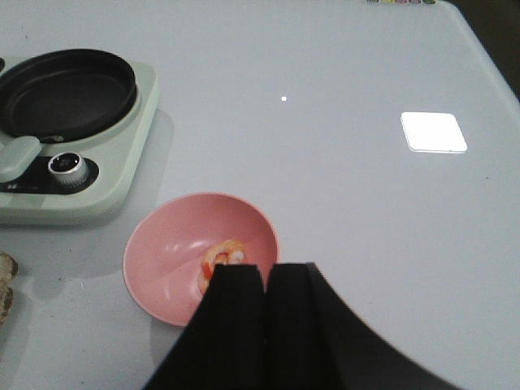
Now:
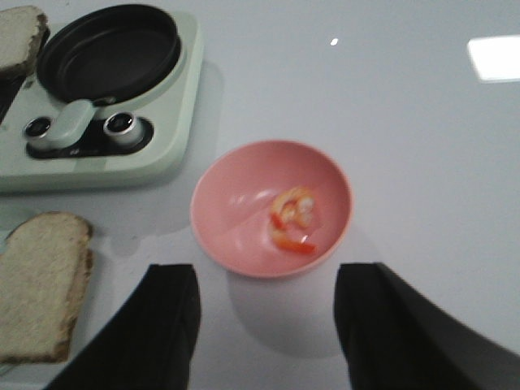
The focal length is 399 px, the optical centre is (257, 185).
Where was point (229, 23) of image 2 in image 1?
[186, 79]
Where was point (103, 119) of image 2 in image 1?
[49, 156]
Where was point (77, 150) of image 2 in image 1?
[15, 185]
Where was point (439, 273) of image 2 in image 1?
hidden
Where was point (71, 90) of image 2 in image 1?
[18, 125]
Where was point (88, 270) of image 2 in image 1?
[5, 310]
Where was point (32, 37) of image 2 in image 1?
out of view
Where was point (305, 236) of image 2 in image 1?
hidden
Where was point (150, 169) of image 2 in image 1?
[88, 210]
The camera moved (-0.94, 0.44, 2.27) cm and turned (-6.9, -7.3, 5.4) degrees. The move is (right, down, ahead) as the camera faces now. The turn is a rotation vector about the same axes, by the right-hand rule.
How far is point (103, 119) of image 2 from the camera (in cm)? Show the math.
Same point in image 1: (49, 156)
Lens distortion: small
Corrected for the turn = (49, 156) rotated by (6.9, 7.3, -5.4) degrees = (104, 127)
Shift in y = 127 − 119 = 8 px, too small to triangulate
Depth ≈ 41.4 cm
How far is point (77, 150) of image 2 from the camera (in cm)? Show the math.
Same point in image 1: (15, 185)
Lens distortion: small
Corrected for the turn = (15, 185) rotated by (6.9, 7.3, -5.4) degrees = (78, 157)
Shift in y = 157 − 150 = 7 px, too small to triangulate
Depth ≈ 39.4 cm
